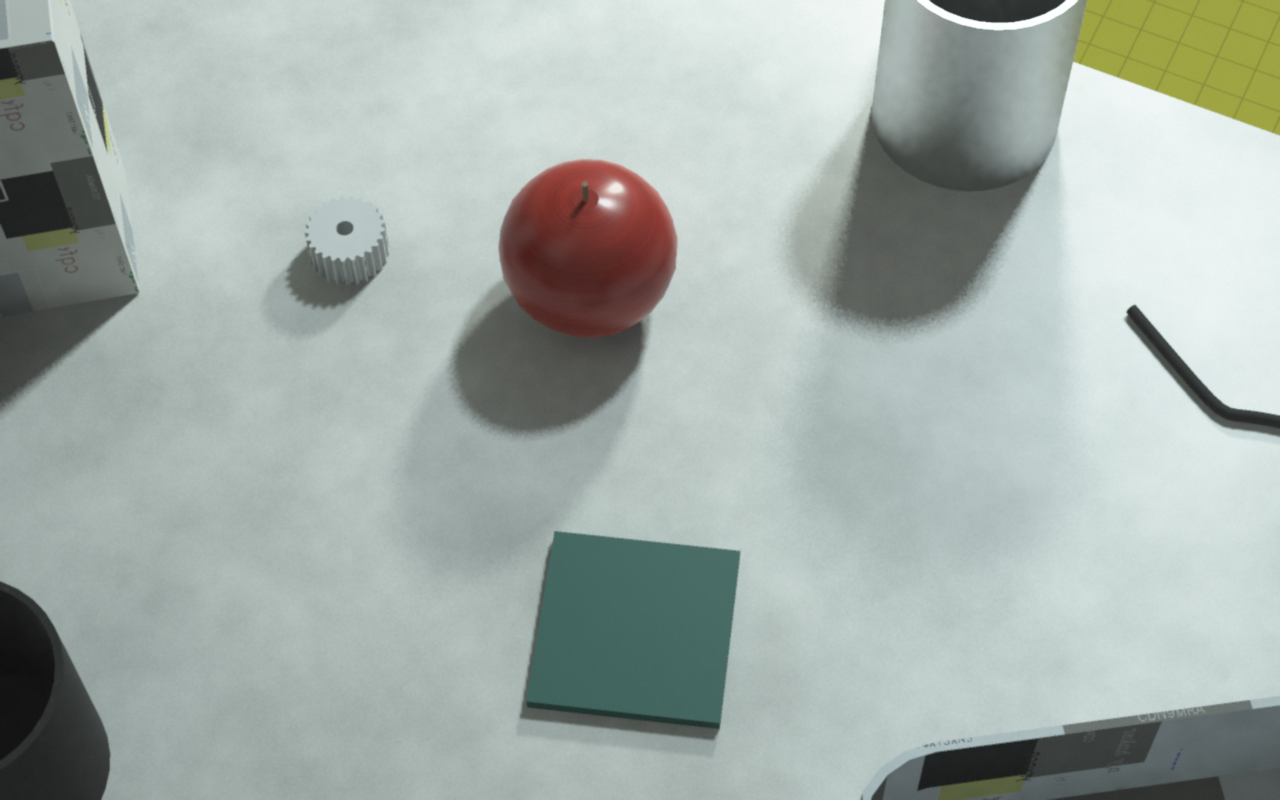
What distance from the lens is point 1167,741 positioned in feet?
2.784

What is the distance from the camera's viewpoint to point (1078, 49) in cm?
200.1

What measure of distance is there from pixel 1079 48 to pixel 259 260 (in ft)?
3.761

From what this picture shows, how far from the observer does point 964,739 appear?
0.829 meters

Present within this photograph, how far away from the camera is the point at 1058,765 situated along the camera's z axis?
2.801 ft

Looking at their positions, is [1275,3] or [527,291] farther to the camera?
[1275,3]

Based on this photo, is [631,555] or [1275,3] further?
[1275,3]

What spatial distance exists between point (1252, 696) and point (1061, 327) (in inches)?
7.07

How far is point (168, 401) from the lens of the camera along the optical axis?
981 mm

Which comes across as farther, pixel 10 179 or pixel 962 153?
pixel 962 153

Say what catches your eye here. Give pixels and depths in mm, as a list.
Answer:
- gear (347,240): 1001 mm

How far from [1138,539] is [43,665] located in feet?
1.414

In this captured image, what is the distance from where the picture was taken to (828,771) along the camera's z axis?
2.925 feet

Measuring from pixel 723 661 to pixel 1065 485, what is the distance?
0.531 feet

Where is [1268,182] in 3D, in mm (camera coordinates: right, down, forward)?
(276, -95, 1034)

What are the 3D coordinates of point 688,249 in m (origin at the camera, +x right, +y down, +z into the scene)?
(0.021, -0.065, 1.019)

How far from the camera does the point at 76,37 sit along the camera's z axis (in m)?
0.944

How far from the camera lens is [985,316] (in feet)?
3.278
